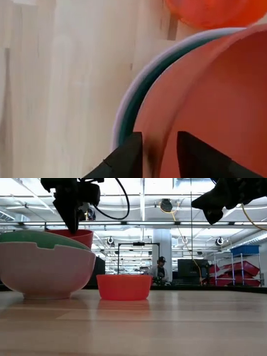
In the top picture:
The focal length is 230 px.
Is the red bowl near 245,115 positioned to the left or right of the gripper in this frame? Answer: Horizontally, the red bowl near 245,115 is offset from the gripper to the right.
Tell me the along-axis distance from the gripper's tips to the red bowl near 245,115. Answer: Only counting the approach direction, the red bowl near 245,115 is forward of the fingertip plane by 0.055 m.
